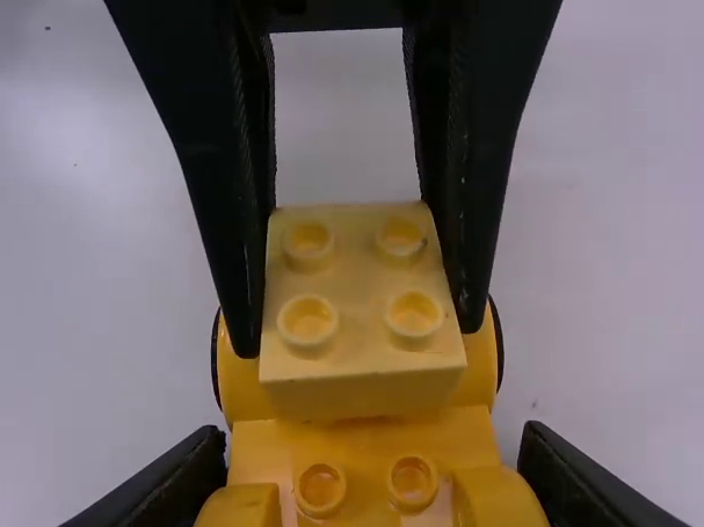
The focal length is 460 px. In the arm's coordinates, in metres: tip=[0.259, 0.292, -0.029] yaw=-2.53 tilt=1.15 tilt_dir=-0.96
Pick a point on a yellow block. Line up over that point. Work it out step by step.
Yellow block: pixel (362, 336)
Where the gripper would land: (373, 449)
Offset right in the picture ≈ -0.002 m
Offset up in the picture ≈ 0.008 m
Picture right, in the arm's axes = (cos(yaw), sin(yaw)) = (cos(-2.53), sin(-2.53)) = (-0.819, -0.574)
Picture up, in the arm's axes = (-sin(yaw), cos(yaw)) = (0.574, -0.819)
Move = offset right × picture right + offset up × picture up = -0.002 × (-0.819, -0.574) + 0.008 × (0.574, -0.819) = (0.006, -0.005) m
New position = tip + move = (0.259, 0.292) + (0.006, -0.005) = (0.265, 0.287) m
Length of the move = √(0.006² + (-0.005)²) = 0.008 m
Lined up before moving (within 0.02 m)? 0.008 < 0.02, so yes
